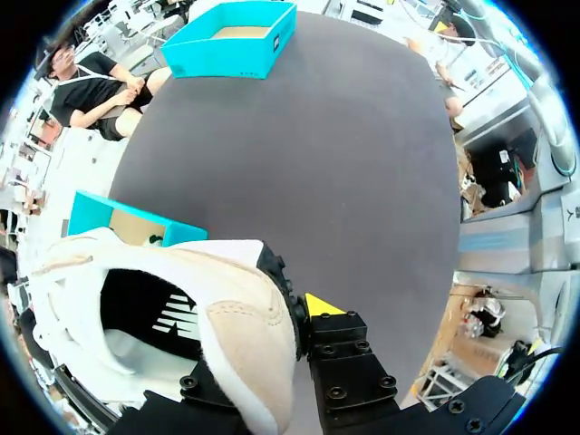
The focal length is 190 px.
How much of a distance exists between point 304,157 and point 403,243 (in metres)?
0.291

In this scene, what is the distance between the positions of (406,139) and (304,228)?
0.376 metres

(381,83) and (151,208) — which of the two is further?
(381,83)

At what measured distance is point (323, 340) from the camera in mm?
72

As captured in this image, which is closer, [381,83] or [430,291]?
[430,291]

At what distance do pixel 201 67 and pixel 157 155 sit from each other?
0.900 ft

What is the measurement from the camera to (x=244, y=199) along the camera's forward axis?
0.362 m

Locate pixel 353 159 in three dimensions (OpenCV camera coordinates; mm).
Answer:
(144, -139, 390)

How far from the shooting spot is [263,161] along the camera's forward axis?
37.4 centimetres

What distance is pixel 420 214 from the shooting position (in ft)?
1.276

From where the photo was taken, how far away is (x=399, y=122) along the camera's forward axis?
41.8cm

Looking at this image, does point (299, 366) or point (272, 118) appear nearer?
point (299, 366)

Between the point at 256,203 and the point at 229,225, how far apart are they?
66 millimetres

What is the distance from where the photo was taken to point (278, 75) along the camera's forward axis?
407 mm

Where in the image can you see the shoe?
(227, 300)

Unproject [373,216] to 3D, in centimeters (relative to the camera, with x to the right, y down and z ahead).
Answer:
(18.0, -1.2, 37.8)

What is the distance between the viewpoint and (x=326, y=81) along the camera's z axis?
416mm

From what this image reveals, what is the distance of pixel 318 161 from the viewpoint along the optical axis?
0.383 m
